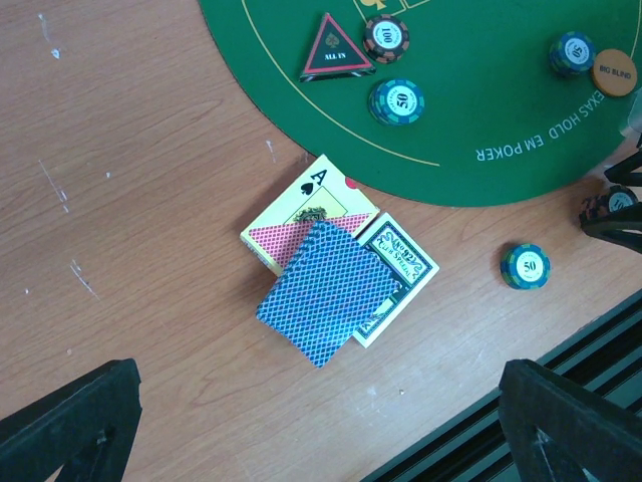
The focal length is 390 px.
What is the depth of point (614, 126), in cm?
38.3
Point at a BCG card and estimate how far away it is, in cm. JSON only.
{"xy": [322, 193], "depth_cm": 31.0}
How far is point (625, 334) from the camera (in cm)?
36.7
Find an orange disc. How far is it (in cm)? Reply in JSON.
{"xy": [614, 70], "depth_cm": 38.5}
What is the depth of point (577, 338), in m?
0.357
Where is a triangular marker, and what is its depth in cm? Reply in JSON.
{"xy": [335, 57], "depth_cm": 33.4}
